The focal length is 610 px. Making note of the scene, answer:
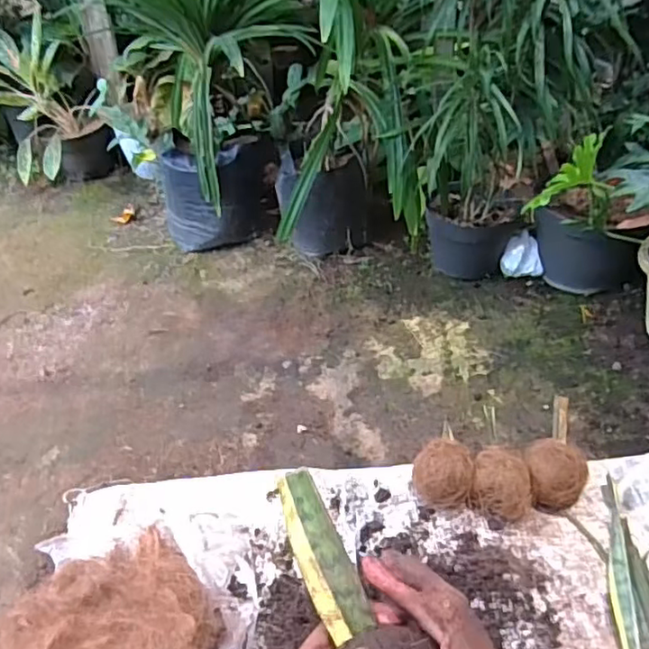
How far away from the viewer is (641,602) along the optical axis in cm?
82.3

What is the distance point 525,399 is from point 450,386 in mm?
140

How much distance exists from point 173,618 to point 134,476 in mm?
312

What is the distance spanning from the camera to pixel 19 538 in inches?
38.42

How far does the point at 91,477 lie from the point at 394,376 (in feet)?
1.927

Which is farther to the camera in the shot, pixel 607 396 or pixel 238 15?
pixel 238 15

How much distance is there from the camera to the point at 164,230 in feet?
5.453

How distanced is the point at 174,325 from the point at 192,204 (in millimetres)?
332

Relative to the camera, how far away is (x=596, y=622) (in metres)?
0.815

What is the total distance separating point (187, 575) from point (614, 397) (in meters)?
0.809

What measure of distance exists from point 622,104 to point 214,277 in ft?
3.466

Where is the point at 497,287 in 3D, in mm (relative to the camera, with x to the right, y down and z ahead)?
(401, -85, 1418)

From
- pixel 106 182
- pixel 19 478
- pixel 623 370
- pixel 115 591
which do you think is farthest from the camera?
pixel 106 182

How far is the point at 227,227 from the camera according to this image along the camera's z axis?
61.02 inches

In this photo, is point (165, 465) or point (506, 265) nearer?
point (165, 465)

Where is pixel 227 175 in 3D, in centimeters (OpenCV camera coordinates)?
(-23.6, -36.3, 148.7)

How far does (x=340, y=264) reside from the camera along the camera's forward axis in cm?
151.3

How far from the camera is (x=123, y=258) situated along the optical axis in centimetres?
159.2

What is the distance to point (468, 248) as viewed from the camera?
1.374 m

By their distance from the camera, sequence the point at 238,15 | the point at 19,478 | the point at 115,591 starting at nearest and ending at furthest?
the point at 115,591
the point at 19,478
the point at 238,15

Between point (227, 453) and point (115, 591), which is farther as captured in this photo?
point (227, 453)

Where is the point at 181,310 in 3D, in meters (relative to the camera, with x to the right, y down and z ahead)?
(-0.330, -0.032, 1.411)

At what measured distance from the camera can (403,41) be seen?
4.166ft
